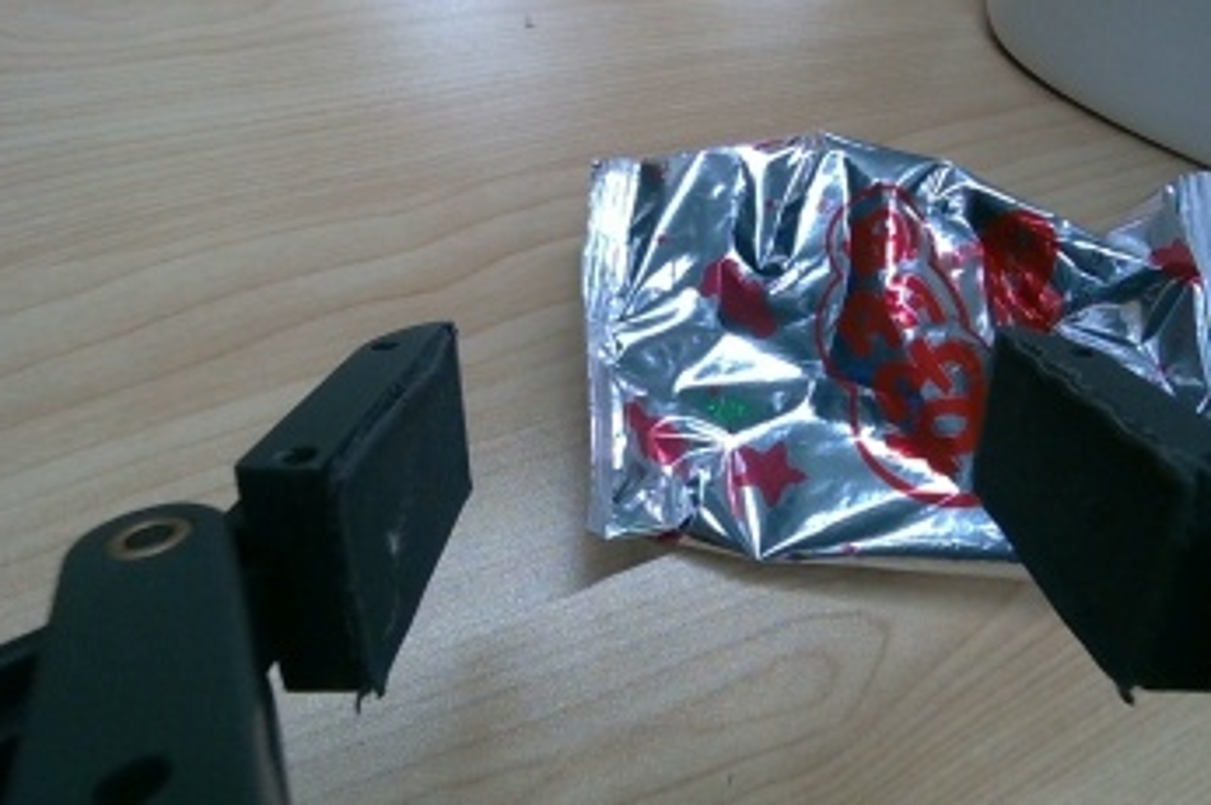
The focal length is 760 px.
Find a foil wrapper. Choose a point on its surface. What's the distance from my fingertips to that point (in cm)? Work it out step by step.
Where the fingertips would meet: at (709, 352), depth ≈ 10.8 cm
Foil wrapper: at (813, 267), depth ≈ 17.0 cm
Forward = object depth − fingertip depth = 17.0 − 10.8 = 6.2 cm
Right of the fingertips ≈ 2.6 cm
Down from the fingertips ≈ -2.2 cm
Straight-line distance = √(forward² + right² + down²) = √(6.2² + 2.6² + (-2.2)²) = 7.1 cm
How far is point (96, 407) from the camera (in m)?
0.15
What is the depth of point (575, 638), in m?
0.14
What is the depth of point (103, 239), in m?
0.18
